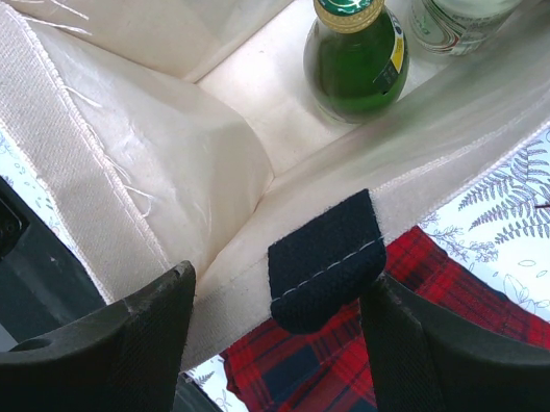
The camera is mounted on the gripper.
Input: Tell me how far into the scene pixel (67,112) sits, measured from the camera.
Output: around 12.7 centimetres
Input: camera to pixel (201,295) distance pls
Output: around 13.9 centimetres
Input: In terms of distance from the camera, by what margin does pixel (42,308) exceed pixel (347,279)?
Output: around 31.5 centimetres
